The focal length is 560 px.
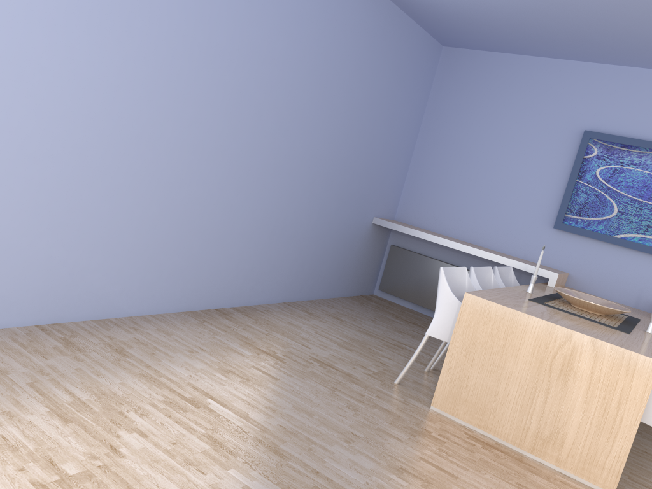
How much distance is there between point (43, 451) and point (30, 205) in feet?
4.32

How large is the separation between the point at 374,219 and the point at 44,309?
133 inches

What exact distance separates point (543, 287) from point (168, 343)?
2.95 metres

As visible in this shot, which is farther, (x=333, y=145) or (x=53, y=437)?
(x=333, y=145)

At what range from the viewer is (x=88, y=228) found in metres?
3.09

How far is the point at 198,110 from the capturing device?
347 cm

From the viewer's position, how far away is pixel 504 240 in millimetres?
5412

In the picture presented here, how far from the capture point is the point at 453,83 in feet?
18.8

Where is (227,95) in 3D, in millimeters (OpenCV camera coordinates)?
(-631, -954, 3625)

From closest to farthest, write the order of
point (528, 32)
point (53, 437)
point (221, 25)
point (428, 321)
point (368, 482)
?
point (53, 437)
point (368, 482)
point (221, 25)
point (528, 32)
point (428, 321)

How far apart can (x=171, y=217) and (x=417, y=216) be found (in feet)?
10.0

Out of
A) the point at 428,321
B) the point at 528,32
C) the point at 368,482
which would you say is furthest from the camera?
the point at 428,321

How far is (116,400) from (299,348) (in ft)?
4.89

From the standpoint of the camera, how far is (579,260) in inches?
199

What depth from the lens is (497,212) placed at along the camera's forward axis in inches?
215

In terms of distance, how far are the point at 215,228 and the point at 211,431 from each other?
1.77 m

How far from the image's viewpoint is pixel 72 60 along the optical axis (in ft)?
9.02

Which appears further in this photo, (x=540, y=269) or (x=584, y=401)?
(x=540, y=269)

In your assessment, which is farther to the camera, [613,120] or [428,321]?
[428,321]

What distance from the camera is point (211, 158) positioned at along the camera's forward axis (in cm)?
367

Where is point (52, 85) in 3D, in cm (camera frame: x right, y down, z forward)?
(-131, -76, 270)

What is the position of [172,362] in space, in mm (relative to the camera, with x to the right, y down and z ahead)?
(-810, 625, 2986)

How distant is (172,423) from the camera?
7.78 ft
